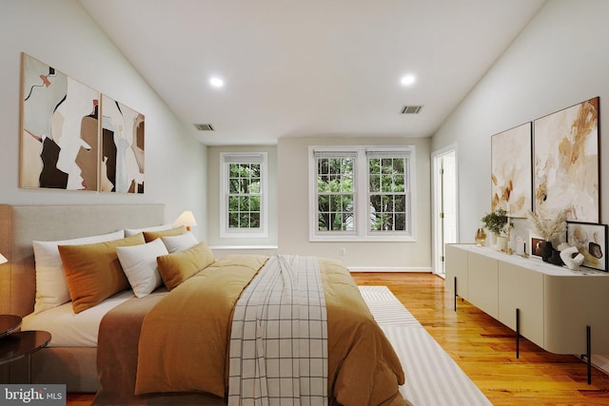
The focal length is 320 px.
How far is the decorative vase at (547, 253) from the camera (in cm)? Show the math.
Opposite edges: (547, 240), (547, 262)
Real size ≈ 18.2 cm
Apparent size = 262 - 240 = 22 px
Distance = focal length * real size / apparent size = 320 * 18.2 / 22 = 264.7 cm
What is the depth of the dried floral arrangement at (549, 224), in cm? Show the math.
Opposite edges: (528, 218), (567, 218)
Real size ≈ 32.0 cm
Apparent size = 567 - 528 = 39 px
Distance = focal length * real size / apparent size = 320 * 32.0 / 39 = 262.6 cm
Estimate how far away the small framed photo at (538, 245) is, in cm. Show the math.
Opposite edges: (537, 237), (538, 256)
Real size ≈ 17.1 cm
Apparent size = sqrt((538 - 537)^2 + (256 - 237)^2) = 19 px
Distance = focal length * real size / apparent size = 320 * 17.1 / 19 = 288.0 cm
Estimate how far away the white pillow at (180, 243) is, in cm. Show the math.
Opposite edges: (165, 245), (196, 238)
Real size ≈ 29.6 cm
Apparent size = sqrt((196 - 165)^2 + (245 - 238)^2) = 32 px
Distance = focal length * real size / apparent size = 320 * 29.6 / 32 = 296.0 cm
